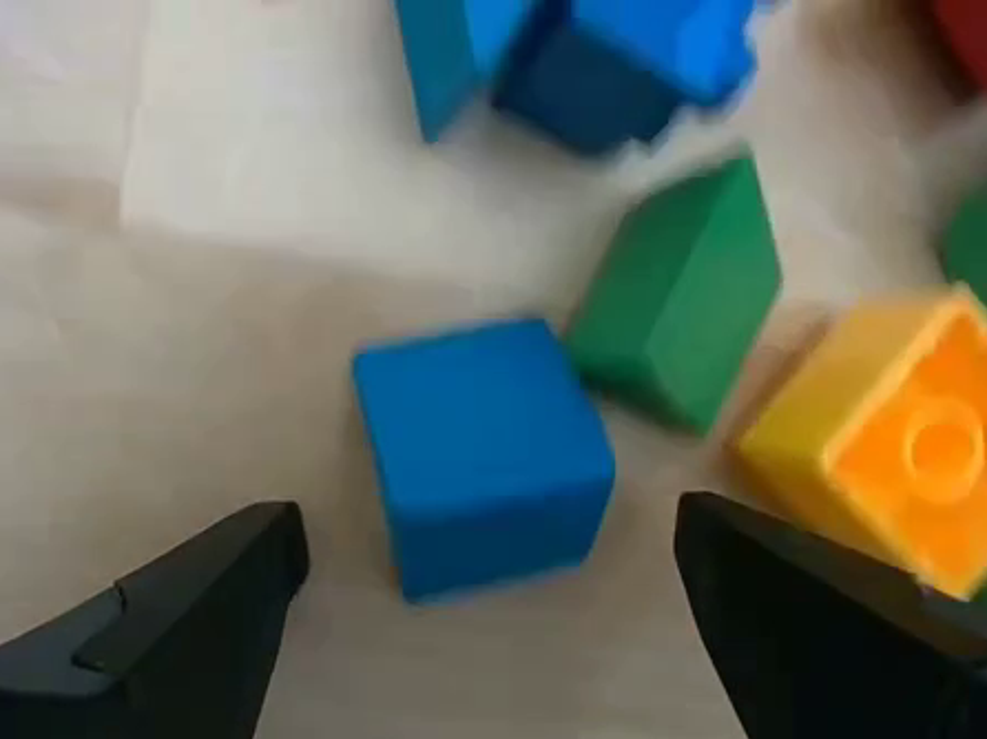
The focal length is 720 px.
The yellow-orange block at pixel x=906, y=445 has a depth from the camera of 10.0 centimeters.
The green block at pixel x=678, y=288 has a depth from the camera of 9.2 centimeters.
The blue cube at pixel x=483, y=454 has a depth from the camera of 9.7 centimeters.
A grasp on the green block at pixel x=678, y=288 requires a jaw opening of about 2.6 centimeters.
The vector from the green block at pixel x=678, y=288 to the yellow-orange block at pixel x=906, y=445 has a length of 4.2 centimeters.
